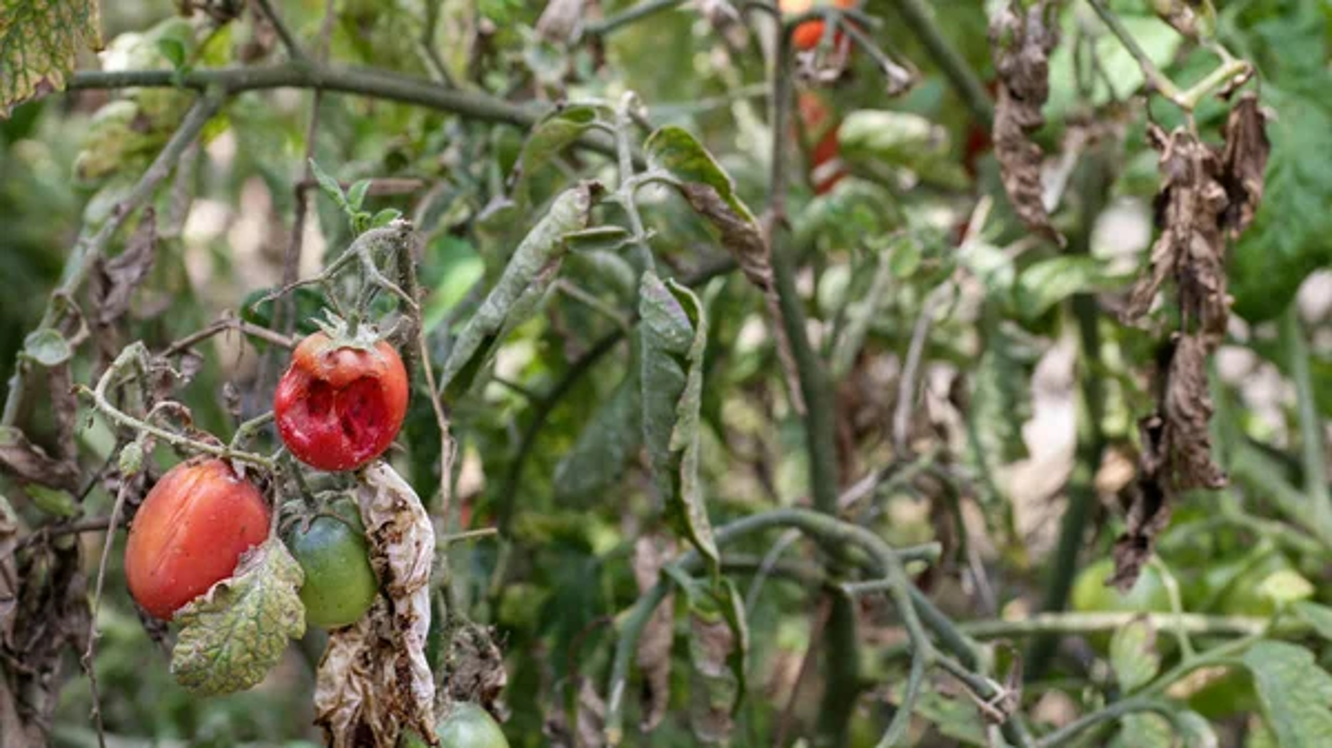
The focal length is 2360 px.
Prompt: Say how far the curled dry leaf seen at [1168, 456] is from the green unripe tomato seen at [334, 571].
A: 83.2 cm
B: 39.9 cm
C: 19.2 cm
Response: B: 39.9 cm

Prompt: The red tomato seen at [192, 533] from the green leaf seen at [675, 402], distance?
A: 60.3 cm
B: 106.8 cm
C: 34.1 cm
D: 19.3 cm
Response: D: 19.3 cm

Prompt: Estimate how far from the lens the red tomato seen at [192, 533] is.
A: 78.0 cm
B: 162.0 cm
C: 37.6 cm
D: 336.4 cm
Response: A: 78.0 cm

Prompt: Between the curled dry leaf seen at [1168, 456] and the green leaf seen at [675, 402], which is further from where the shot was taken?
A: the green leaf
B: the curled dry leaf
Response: B: the curled dry leaf

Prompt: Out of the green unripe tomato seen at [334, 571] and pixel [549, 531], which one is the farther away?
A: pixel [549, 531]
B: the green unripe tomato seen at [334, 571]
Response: A: pixel [549, 531]

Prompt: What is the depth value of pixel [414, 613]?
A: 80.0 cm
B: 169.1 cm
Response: A: 80.0 cm

